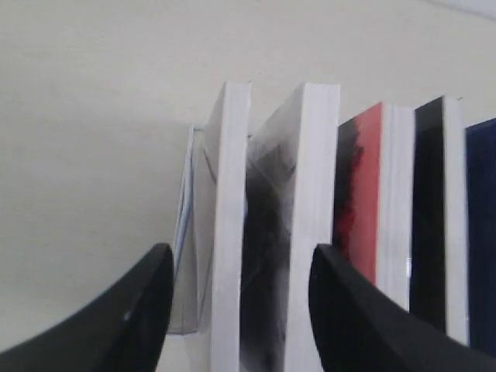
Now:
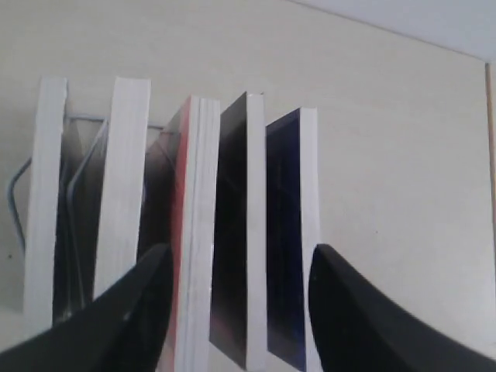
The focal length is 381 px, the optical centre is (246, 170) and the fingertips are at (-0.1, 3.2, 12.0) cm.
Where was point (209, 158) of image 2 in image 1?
[404, 171]
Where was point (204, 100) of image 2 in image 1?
[397, 107]
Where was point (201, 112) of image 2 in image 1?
[394, 121]
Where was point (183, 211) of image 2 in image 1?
[376, 240]
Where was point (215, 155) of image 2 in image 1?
[409, 168]
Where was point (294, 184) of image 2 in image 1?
[492, 195]
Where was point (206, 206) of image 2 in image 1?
[401, 235]
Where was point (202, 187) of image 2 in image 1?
[398, 205]
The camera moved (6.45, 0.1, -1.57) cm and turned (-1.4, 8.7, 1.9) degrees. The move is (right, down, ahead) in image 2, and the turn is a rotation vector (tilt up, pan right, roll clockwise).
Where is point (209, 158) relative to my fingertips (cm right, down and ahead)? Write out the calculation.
Same point in image 1: (404, 171)
Lens distortion: small
Without the rotation = (404, 171) rotated by (1.4, -8.7, -1.9) degrees = (340, 158)
Parallax in x = 340 − 209 = 131 px
Pixels from centre = 340 − 246 = 94 px
Depth = (focal length × move right − pixels from centre × move ahead) / parallax = (381 × 6.45 − 94 × (-1.57)) / 131 = (2457.45 − (-147.58)) / 131 = 2605.03 / 131 = 19.9 cm
Right of the camera = (x − centre x) × depth / focal length = (209 − 246) × 19.9 / 381 = -1.9 cm
Down from the camera = (y − centre y) × depth / focal length = (158 − 170) × 19.9 / 381 = -0.6 cm
From the fingertips = (right, down, depth) − fingertips = (-1.9, -0.6, 19.9) − (-0.1, 3.2, 12.0) = (-1.8, -3.8, 7.9) cm
Would closing now pinch that exact spot? no
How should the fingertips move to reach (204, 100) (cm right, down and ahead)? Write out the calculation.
Same point in image 1: (397, 107)
Lens distortion: small
Without the rotation = (397, 107) rotated by (1.4, -8.7, -1.9) degrees = (332, 97)
Parallax in x = 332 − 204 = 128 px
Pixels from centre = 332 − 246 = 86 px
Depth = (focal length × move right − pixels from centre × move ahead) / parallax = (381 × 6.45 − 86 × (-1.57)) / 128 = (2457.45 − (-135.02)) / 128 = 2592.47 / 128 = 20.3 cm
Right of the camera = (x − centre x) × depth / focal length = (204 − 246) × 20.3 / 381 = -2.2 cm
Down from the camera = (y − centre y) × depth / focal length = (100 − 170) × 20.3 / 381 = -3.7 cm
From the fingertips = (right, down, depth) − fingertips = (-2.2, -3.7, 20.3) − (-0.1, 3.2, 12.0) = (-2.1, -6.9, 8.3) cm
Would closing now pinch that exact spot? no
